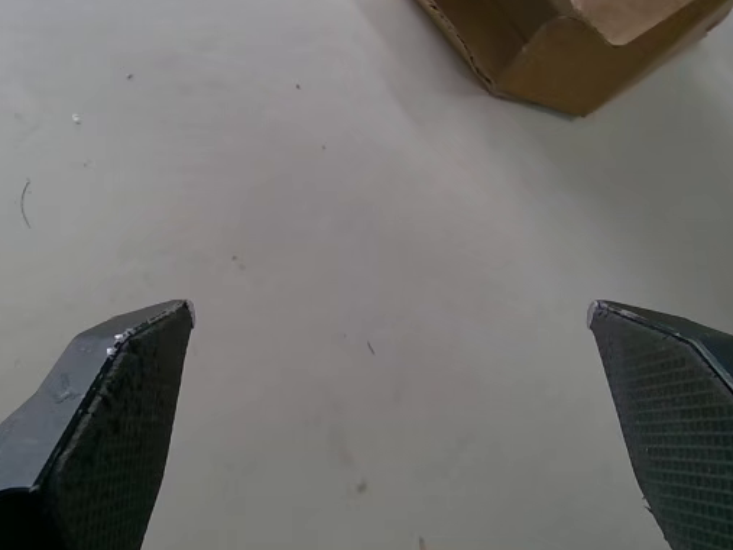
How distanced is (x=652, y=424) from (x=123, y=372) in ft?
0.247

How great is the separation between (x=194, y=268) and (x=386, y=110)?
8.6 cm

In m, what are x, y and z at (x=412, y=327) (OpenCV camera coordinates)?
(0.013, 0.014, 0.158)

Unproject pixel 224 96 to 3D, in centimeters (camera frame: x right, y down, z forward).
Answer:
(-4.2, -5.4, 16.8)

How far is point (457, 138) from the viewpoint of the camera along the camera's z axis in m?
0.195

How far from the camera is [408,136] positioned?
0.188 m

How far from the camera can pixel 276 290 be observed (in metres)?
0.148

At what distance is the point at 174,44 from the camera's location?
6.69 inches

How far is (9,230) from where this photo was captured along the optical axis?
13.4 centimetres

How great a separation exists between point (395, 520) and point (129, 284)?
0.085m

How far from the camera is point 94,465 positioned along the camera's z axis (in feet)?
0.213

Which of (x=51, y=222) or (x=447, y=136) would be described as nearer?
(x=51, y=222)

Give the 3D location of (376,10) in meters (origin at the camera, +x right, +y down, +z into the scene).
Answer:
(0.004, -0.096, 0.206)

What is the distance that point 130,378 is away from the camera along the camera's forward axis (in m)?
0.073

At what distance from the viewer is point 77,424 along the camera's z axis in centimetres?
6.2

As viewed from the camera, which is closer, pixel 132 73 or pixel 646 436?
pixel 646 436

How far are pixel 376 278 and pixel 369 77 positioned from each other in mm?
74

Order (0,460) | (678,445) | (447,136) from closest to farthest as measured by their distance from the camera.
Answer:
(0,460) < (678,445) < (447,136)

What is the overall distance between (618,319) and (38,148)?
143 mm

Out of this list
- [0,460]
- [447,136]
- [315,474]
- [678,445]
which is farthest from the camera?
[447,136]

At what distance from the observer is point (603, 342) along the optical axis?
0.104 m

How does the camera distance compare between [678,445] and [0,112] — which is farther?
[0,112]

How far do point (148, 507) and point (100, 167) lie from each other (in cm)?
10.0
